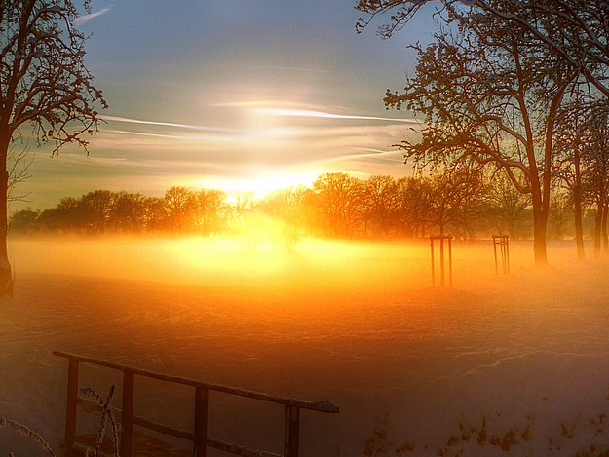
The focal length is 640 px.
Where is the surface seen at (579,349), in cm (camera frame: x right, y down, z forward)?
(591, 257, 1364)

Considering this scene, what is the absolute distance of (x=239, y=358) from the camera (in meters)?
15.2

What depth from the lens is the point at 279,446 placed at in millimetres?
12507

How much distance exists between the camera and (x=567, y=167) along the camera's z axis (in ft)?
97.6

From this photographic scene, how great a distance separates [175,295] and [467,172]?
40.2 ft

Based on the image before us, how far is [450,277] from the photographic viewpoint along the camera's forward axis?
29.2 meters

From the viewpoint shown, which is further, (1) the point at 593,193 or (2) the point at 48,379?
(1) the point at 593,193

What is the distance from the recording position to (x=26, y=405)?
41.2 ft

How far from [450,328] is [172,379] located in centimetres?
942

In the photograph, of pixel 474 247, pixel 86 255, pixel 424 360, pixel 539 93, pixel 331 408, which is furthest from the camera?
pixel 474 247

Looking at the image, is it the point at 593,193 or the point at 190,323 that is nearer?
the point at 190,323

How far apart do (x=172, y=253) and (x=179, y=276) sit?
77.3 feet

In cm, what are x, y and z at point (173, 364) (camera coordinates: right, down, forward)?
(-289, 301, 1512)

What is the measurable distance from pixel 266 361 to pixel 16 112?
11.5m

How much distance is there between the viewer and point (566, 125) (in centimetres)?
1974

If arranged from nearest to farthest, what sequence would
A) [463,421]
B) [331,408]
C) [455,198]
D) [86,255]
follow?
1. [331,408]
2. [463,421]
3. [455,198]
4. [86,255]

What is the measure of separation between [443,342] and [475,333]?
1357 millimetres

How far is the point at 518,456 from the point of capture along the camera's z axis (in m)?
10.9

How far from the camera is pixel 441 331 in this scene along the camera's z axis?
53.7 feet

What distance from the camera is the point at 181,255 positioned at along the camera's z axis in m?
55.1

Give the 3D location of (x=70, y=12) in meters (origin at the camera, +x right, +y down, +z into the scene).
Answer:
(-7.32, -6.85, 20.19)

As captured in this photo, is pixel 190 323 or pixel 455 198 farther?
pixel 455 198

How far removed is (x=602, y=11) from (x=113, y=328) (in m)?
15.3
